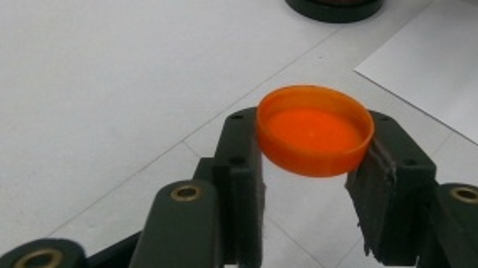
**Question:** Looking at the picture, what's the actual width of the orange cap?
**Answer:** about 3.1 centimeters

